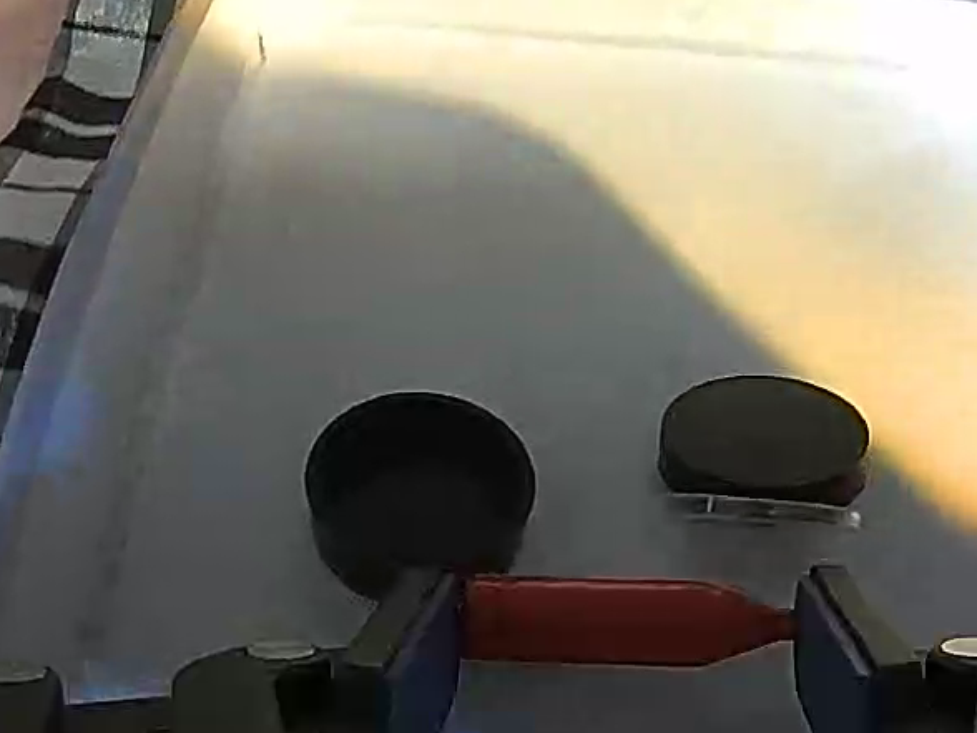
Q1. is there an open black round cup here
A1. yep

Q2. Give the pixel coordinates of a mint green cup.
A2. no mint green cup in view

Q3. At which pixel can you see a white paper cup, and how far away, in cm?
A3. not found

